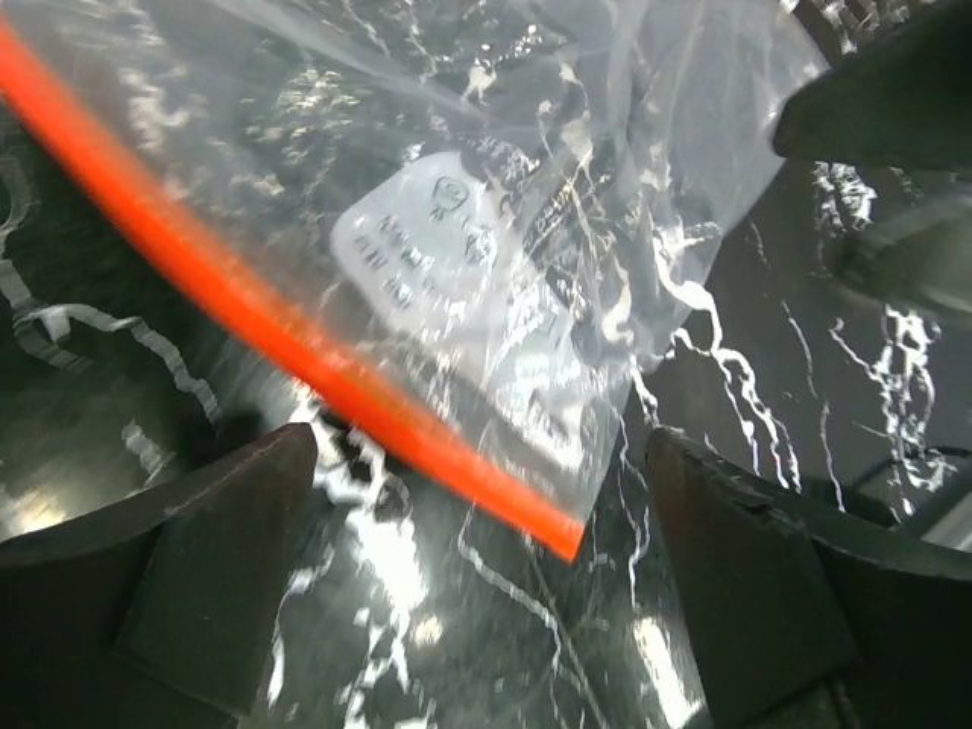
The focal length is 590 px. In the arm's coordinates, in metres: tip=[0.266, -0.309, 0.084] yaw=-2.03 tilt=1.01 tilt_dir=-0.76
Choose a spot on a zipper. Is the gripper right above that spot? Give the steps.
Zipper: at (306, 357)
Spot straight below the gripper: (408, 437)
Offset right in the image ≈ -0.036 m
Offset up in the image ≈ 0.025 m
Image right, in the arm's axes = (cos(yaw), sin(yaw)) = (cos(-2.03), sin(-2.03)) = (-0.443, -0.896)
Image up, in the arm's axes = (-sin(yaw), cos(yaw)) = (0.896, -0.443)
Move = offset right × image right + offset up × image up = -0.036 × (-0.443, -0.896) + 0.025 × (0.896, -0.443) = (0.038, 0.021) m
Target = tip + move = (0.266, -0.309) + (0.038, 0.021) = (0.304, -0.288) m
Length of the move = √(0.038² + 0.021²) = 0.043 m
Lined up (within 0.02 m)? 0.043 ≥ 0.02, so no
